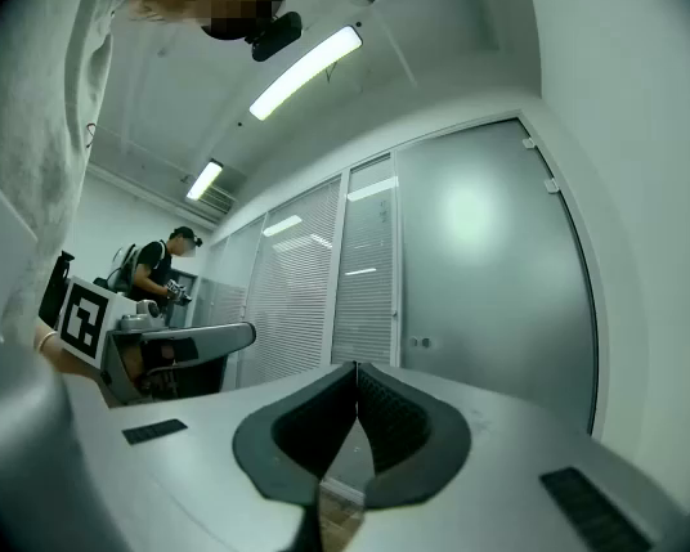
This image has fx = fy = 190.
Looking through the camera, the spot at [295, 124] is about 89.0 in away.
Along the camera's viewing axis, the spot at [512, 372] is 22.5 in out.
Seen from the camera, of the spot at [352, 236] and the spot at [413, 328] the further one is the spot at [352, 236].
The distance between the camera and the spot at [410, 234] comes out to 39.4 in.
